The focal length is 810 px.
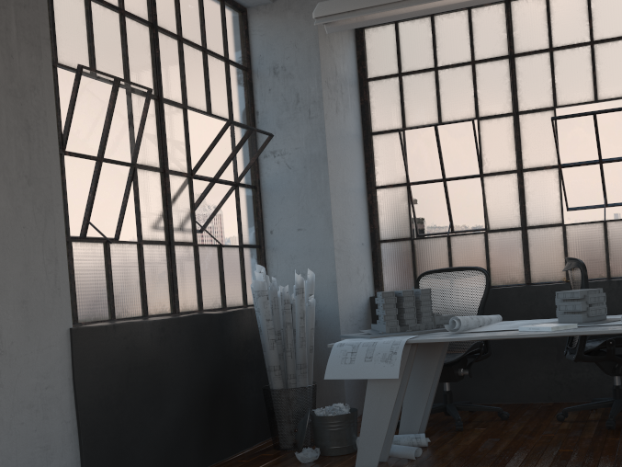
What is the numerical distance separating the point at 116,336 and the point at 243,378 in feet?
4.39

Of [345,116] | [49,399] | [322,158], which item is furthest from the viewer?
[345,116]

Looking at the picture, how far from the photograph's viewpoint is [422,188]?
6686 millimetres

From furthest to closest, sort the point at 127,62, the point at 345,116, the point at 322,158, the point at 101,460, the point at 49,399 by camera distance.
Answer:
the point at 345,116 > the point at 322,158 > the point at 127,62 > the point at 101,460 > the point at 49,399

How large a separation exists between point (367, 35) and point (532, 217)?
2.06 meters

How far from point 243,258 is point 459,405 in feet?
6.17

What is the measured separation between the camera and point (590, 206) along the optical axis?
253 inches

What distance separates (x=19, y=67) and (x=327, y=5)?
6.37ft

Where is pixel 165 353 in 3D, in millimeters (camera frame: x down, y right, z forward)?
(663, -798, 4520)

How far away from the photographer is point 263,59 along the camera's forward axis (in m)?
6.33

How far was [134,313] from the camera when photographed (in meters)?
4.75

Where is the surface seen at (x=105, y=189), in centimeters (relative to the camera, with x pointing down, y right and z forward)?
(-24, -116, 473)

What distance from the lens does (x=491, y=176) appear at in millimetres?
6440

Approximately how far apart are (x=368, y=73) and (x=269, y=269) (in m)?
1.91

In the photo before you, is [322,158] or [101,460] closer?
[101,460]

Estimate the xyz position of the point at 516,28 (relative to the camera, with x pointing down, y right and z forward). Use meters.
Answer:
(-1.60, 1.61, 6.40)

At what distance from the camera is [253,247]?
6.14 metres

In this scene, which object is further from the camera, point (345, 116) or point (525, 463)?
point (345, 116)

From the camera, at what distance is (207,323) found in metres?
4.94

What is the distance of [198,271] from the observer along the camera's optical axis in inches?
213

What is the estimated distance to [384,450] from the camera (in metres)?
4.48

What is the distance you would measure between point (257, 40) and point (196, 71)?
85 centimetres

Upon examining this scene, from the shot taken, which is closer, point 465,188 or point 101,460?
point 101,460
